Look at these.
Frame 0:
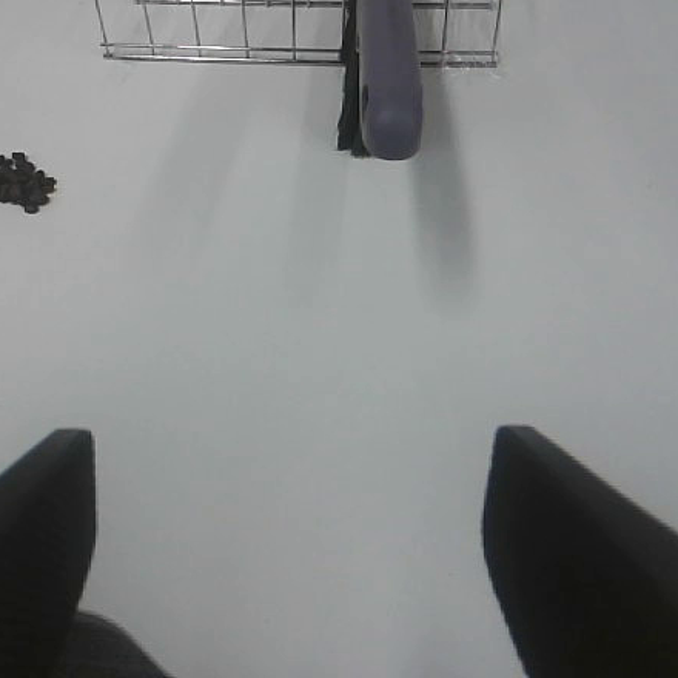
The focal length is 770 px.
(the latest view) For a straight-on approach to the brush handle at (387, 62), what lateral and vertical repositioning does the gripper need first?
Right: 49 mm, up: 41 mm
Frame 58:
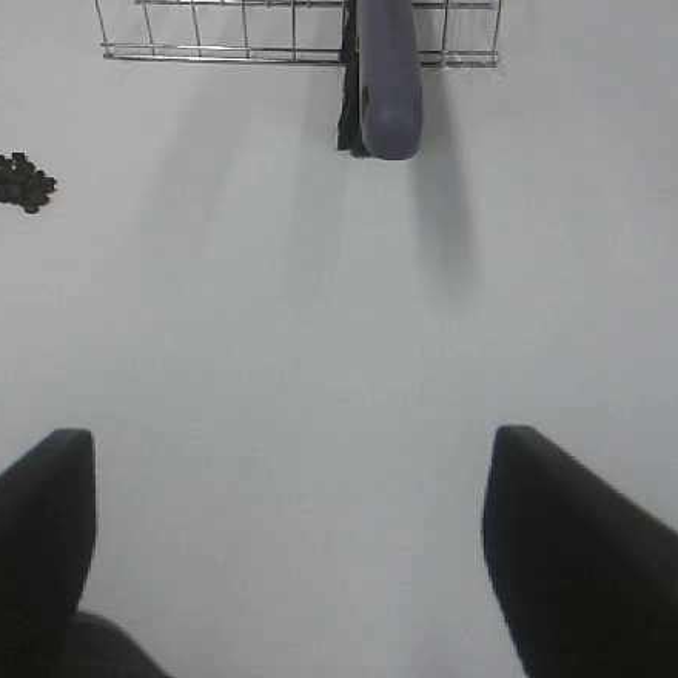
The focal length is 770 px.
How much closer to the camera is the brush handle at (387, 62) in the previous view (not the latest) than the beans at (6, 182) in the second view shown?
167 mm
